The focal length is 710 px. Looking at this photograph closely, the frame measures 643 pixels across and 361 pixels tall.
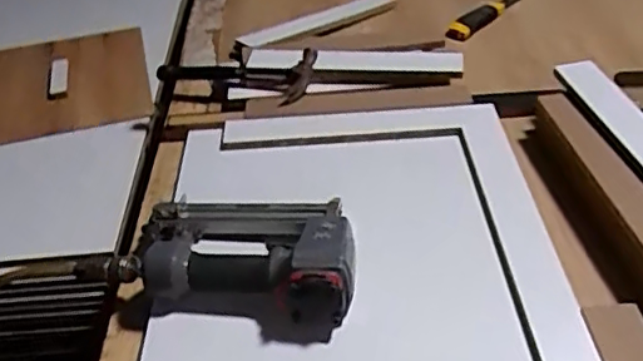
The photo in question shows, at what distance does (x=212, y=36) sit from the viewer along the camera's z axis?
3.901 feet

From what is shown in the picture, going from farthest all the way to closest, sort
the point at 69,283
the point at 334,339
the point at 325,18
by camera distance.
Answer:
1. the point at 325,18
2. the point at 69,283
3. the point at 334,339

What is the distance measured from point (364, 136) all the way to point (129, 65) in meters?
0.562

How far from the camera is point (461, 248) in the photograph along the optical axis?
30.47 inches

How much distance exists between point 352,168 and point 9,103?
0.603 meters

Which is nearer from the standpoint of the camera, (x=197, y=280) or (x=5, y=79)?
(x=197, y=280)

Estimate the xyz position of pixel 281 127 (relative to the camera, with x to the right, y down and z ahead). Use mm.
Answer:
(-52, -69, 920)

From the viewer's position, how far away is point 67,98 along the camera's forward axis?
1.140m

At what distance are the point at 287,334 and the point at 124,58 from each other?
0.802 metres

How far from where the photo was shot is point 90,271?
2.814ft

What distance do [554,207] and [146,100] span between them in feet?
2.203

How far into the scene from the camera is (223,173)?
0.899 meters

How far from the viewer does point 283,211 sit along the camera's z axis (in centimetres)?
75.6

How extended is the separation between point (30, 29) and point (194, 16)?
610mm

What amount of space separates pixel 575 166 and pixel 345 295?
33.1 centimetres

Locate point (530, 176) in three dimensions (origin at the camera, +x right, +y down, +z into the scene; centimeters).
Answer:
(25.5, -0.5, 85.9)

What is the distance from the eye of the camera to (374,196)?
0.868 m

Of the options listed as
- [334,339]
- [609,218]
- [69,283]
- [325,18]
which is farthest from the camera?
[325,18]

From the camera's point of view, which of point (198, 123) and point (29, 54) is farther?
point (29, 54)

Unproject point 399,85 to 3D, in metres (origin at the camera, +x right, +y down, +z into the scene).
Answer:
(0.109, -0.133, 0.993)

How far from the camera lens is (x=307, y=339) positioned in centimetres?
65.7

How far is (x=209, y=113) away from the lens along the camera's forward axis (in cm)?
98.2

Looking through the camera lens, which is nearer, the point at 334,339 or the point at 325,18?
the point at 334,339
